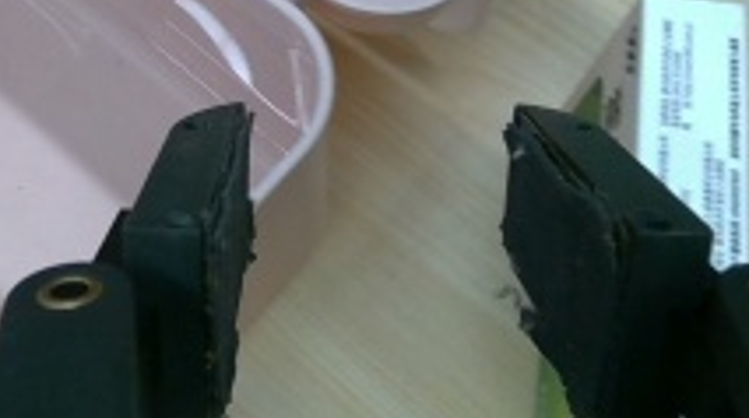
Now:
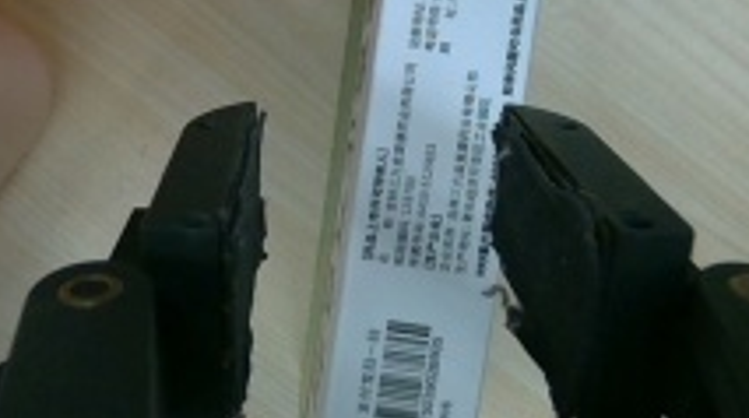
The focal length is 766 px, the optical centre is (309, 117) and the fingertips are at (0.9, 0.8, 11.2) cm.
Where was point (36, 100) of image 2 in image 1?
[319, 218]
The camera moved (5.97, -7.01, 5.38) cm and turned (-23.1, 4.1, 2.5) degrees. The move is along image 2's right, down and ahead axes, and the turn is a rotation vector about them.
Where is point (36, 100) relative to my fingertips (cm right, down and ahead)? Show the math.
Match in image 1: (319, 218)
Lens distortion: small
Corrected for the turn = (319, 218) rotated by (23.1, -4.1, -2.5) degrees = (260, -96)
Shift in x = 260 − 36 = 224 px
Pixels from centre = 260 − 309 = -49 px
Depth = (focal length × move right − pixels from centre × move ahead) / shift = (766 × 5.97 − (-49) × 5.38) / 224 = (4573.02 − (-263.62)) / 224 = 4836.64 / 224 = 21.6 cm
Right of the camera = (x − centre x) × depth / focal length = (36 − 309) × 21.6 / 766 = -7.7 cm
Down from the camera = (y − centre y) × depth / focal length = (100 − 117) × 21.6 / 766 = -0.5 cm
From the fingertips = (right, down, depth) − fingertips = (-7.7, -0.5, 21.6) − (0.9, 0.8, 11.2) = (-8.6, -1.3, 10.4) cm
Would the fingertips close on that exact spot? no
